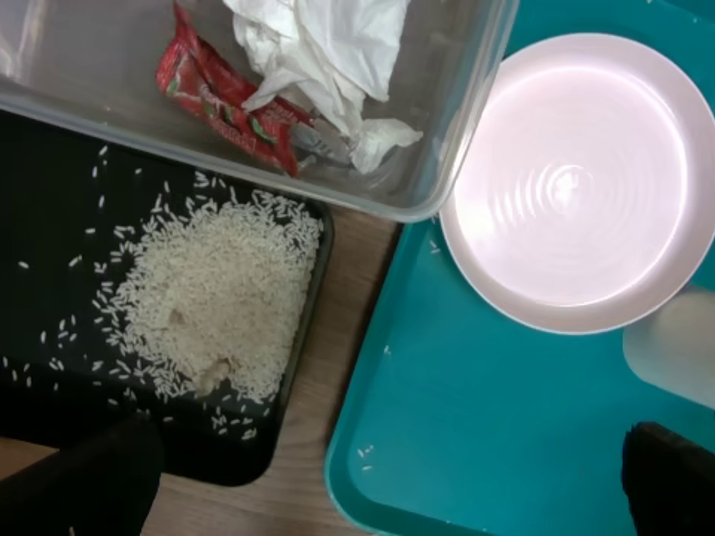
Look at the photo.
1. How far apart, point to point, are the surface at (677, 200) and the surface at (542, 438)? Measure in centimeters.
19 centimeters
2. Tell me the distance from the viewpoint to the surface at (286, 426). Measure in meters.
0.34 meters
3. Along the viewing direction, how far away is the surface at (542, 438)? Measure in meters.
0.33 meters
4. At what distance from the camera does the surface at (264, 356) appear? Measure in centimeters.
32 centimeters
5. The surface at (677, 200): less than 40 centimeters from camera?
yep
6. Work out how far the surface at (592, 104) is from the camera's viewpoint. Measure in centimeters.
30 centimeters
